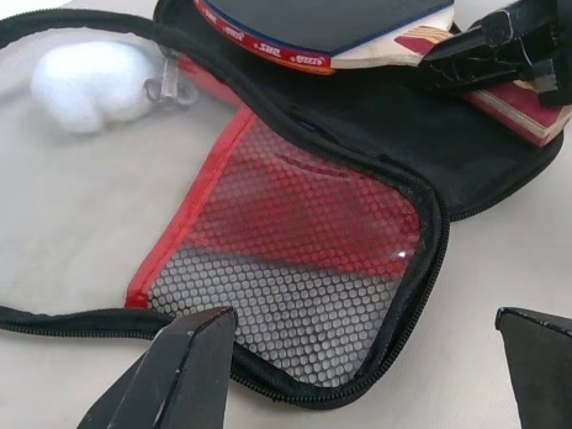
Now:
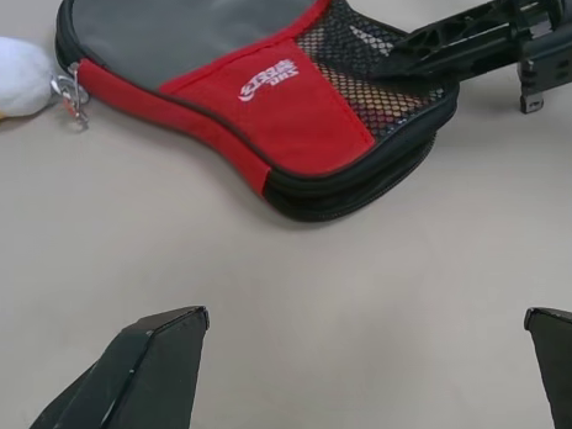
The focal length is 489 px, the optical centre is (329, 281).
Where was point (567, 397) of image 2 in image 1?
on the gripper
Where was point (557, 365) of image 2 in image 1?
on the gripper
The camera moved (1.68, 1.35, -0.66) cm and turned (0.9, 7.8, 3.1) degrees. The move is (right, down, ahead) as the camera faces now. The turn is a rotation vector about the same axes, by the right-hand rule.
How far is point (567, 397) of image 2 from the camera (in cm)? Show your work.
In image 1: it moves with the camera, so can't triangulate
Depth by eye ≈ 8.7 cm
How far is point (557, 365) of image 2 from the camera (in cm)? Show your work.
In image 1: it moves with the camera, so can't triangulate
Depth by eye ≈ 9.1 cm
